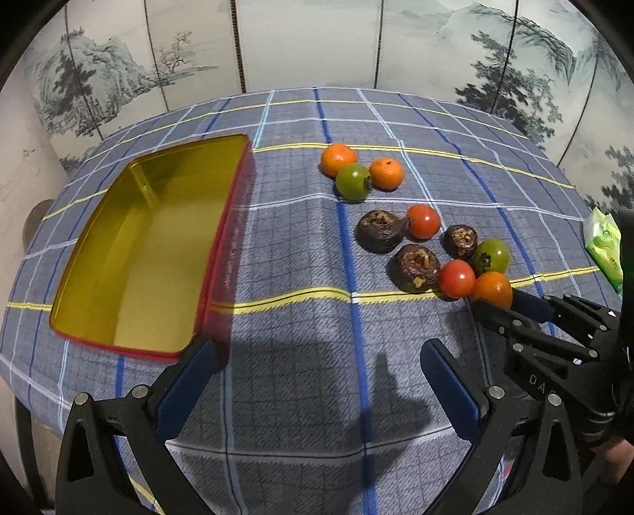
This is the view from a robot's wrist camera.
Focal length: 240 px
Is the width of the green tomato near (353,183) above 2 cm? Yes
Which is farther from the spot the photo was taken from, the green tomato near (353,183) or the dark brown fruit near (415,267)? That's the green tomato.
